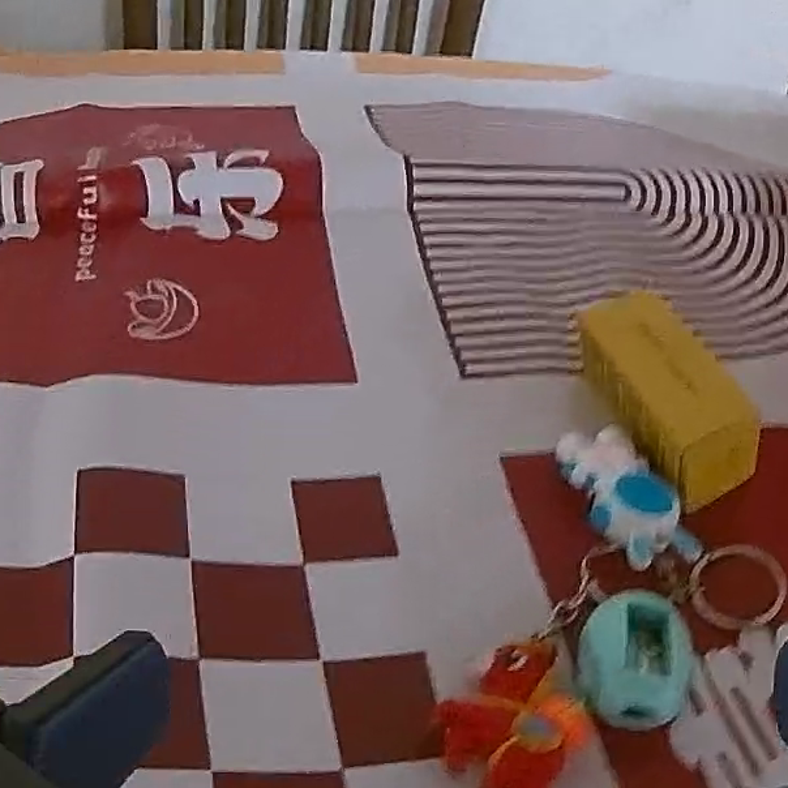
Question: Is the yellow block at (x=690, y=418) too wide to fit in a gripper that opens to 6.8 cm? (Y/N)
Answer: N

Question: Which way in the image, up or down, should the robot move the orange horse charm to put it at the yellow block at (x=690, y=418)?
Answer: up

Question: Consider the orange horse charm. Is the yellow block at (x=690, y=418) to its right or its left in the image?
Answer: right

